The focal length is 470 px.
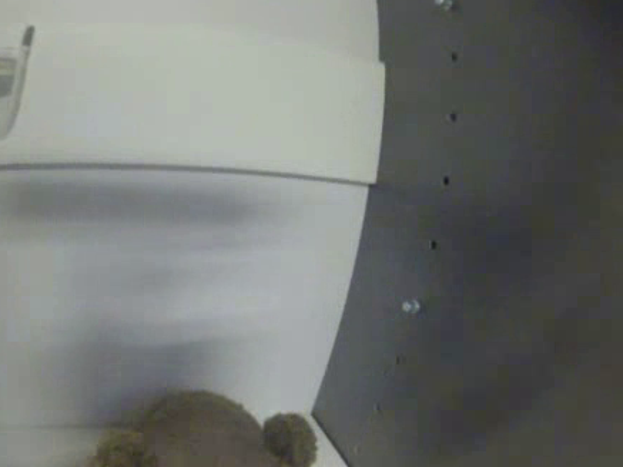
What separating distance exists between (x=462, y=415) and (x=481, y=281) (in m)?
0.058

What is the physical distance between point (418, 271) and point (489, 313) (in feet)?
0.153

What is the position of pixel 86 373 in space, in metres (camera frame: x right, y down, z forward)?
(-0.108, 0.078, 0.198)

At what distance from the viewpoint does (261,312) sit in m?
0.231

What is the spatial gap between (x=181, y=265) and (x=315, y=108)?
4.18 inches

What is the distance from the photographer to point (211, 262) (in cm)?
21.2

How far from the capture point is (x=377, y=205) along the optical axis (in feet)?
0.771

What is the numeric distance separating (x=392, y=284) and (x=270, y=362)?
0.273ft

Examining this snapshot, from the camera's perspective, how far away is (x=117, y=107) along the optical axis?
0.581 feet

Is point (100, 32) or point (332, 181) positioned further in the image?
point (332, 181)

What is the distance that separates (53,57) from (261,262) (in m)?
0.142

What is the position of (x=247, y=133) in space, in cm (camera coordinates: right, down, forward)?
(-2.6, -5.1, 20.5)

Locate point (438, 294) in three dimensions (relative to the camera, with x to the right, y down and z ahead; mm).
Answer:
(55, 26, 192)

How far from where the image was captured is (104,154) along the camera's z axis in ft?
0.587

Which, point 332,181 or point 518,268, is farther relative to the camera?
point 332,181

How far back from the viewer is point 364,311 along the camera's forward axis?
0.237 metres

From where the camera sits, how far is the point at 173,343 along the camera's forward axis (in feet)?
0.703

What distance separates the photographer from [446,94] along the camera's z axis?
0.617ft

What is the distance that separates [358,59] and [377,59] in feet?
0.039

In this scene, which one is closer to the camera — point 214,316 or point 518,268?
point 518,268

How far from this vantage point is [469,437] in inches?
6.29
